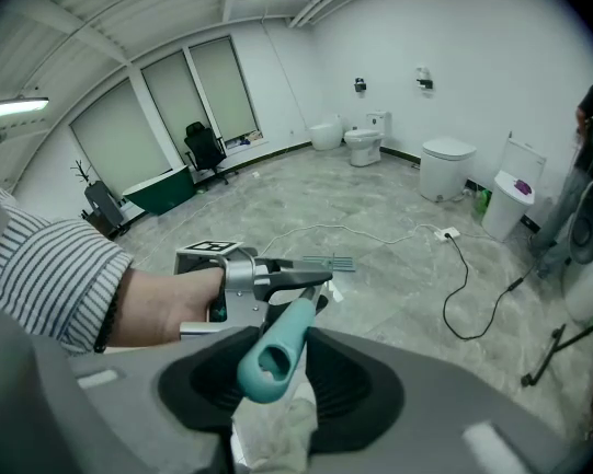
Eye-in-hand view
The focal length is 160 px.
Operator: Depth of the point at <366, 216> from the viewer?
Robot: 1.32 m
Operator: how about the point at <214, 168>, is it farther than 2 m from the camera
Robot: Yep
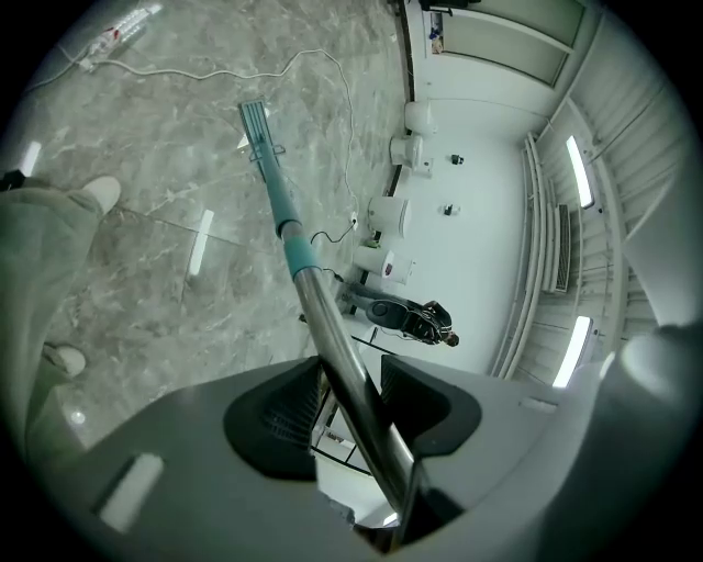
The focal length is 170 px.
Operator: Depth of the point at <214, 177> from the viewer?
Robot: 0.42 m
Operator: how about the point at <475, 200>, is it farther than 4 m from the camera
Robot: Nope
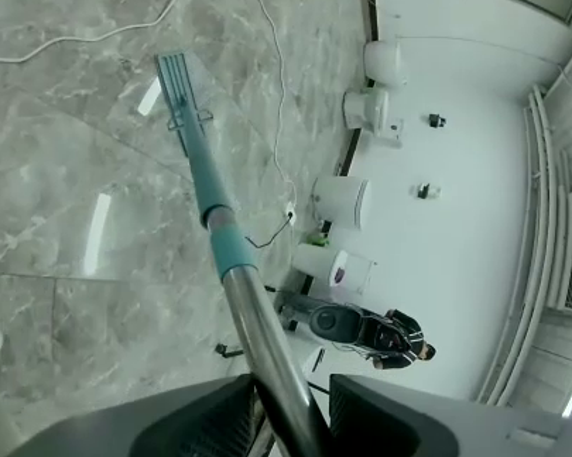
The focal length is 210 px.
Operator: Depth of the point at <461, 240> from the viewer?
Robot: 2.08 m
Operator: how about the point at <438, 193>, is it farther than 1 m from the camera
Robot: Yep
